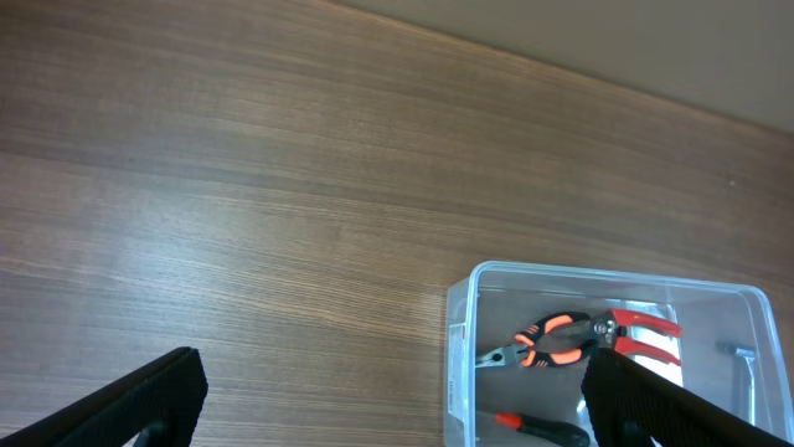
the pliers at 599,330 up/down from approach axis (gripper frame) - 0.224 m down.
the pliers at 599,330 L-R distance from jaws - 0.218 m right.
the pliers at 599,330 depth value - 0.436 m.
